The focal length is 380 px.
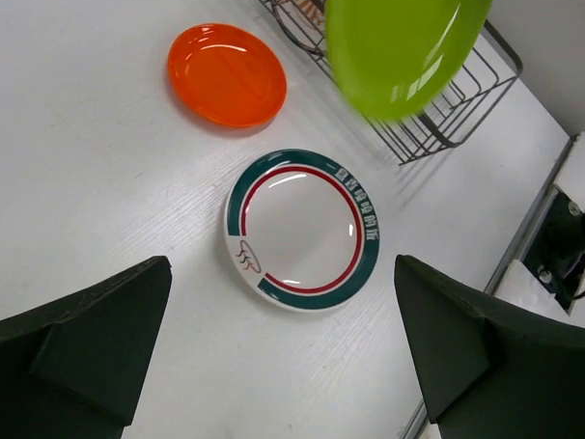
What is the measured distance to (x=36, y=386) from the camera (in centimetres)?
7.2

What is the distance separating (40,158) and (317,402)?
1.267 feet

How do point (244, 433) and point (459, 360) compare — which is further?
point (244, 433)

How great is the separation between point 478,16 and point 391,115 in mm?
86

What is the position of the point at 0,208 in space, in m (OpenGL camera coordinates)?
(-0.275, 0.010, -0.353)

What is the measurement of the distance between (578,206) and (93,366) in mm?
825

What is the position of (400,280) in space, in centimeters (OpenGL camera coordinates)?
(4.0, -2.2, -13.8)

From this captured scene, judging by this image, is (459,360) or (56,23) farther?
(56,23)

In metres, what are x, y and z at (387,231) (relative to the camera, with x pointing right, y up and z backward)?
(0.130, -0.016, -0.514)

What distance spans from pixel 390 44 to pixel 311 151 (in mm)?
249

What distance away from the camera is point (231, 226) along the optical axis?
41.4 cm

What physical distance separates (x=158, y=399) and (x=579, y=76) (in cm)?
90.0

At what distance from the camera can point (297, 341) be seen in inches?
16.62

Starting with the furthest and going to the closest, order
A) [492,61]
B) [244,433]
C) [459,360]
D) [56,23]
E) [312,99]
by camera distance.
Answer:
[492,61]
[312,99]
[56,23]
[244,433]
[459,360]

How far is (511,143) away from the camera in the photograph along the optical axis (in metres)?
0.680

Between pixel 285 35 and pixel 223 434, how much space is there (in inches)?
20.35

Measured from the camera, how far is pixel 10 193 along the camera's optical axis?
0.360 metres

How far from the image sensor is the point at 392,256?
50.5 cm

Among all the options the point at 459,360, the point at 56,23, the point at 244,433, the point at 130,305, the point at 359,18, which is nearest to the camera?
the point at 459,360

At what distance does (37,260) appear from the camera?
35.2cm

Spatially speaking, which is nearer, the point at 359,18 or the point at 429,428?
the point at 359,18

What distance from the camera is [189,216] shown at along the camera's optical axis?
41.8cm

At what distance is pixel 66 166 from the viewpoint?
1.265 ft
